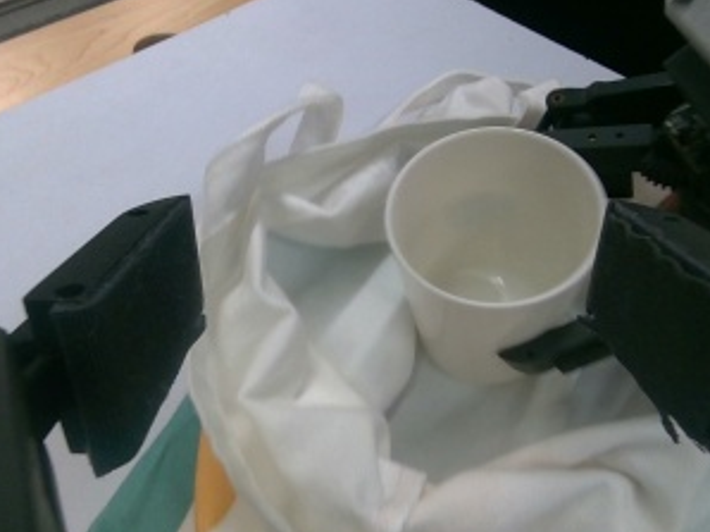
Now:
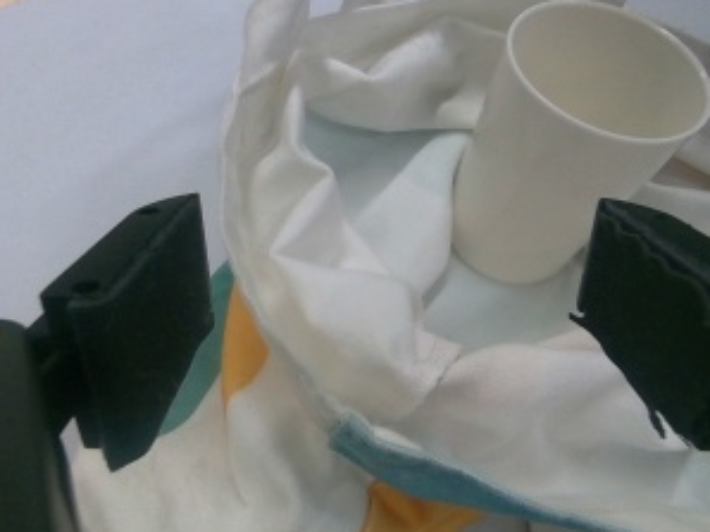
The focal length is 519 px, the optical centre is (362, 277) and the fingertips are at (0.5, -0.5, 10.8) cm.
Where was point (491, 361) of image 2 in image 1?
[452, 497]
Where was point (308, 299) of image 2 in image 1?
[275, 445]
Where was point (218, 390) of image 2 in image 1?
[192, 522]
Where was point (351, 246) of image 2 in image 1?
[317, 371]
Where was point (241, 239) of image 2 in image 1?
[210, 383]
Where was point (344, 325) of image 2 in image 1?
[310, 471]
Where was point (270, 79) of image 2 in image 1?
[231, 225]
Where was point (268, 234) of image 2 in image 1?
[236, 373]
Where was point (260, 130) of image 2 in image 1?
[225, 262]
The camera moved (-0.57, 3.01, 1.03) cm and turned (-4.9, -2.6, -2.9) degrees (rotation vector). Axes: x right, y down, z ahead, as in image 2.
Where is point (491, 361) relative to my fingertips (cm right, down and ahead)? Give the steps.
Match in image 1: (452, 497)
Lens distortion: small
With the camera's turn undone = (452, 497) rotated by (4.9, 2.6, 2.9) degrees = (463, 453)
Parallax in y = 453 − 361 = 92 px
Pixels from centre = 453 − 277 = 176 px
Depth = (focal length × move down − pixels from centre × move ahead) ÷ parallax = (519 × 3.01 − 176 × 1.03) ÷ 92 = (1562.19 − 181.28) ÷ 92 = 1380.91 ÷ 92 = 15.0 cm
Right of the camera = (x − centre x) × depth ÷ focal length = (491 − 362) × 15.0 ÷ 519 = 3.7 cm
Down from the camera = (y − centre y) × depth ÷ focal length = (361 − 277) × 15.0 ÷ 519 = 2.4 cm
Offset = (right, down, depth) − fingertips = (3.7, 2.4, 15.0) − (0.5, -0.5, 10.8) = (3.2, 2.9, 4.2) cm
Between the fingers? no
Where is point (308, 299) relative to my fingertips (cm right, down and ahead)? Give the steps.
Match in image 1: (275, 445)
Lens distortion: small
With the camera's turn undone = (275, 445) rotated by (4.9, 2.6, 2.9) degrees = (294, 392)
Parallax in y = 392 − 299 = 93 px
Pixels from centre = 392 − 277 = 115 px
Depth = (focal length × move down − pixels from centre × move ahead) ÷ parallax = (519 × 3.01 − 115 × 1.03) ÷ 93 = (1562.19 − 118.45) ÷ 93 = 1443.74 ÷ 93 = 15.5 cm
Right of the camera = (x − centre x) × depth ÷ focal length = (308 − 362) × 15.5 ÷ 519 = -1.6 cm
Down from the camera = (y − centre y) × depth ÷ focal length = (299 − 277) × 15.5 ÷ 519 = 0.7 cm
Offset = (right, down, depth) − fingertips = (-1.6, 0.7, 15.5) − (0.5, -0.5, 10.8) = (-2.1, 1.2, 4.7) cm
Between the fingers? no
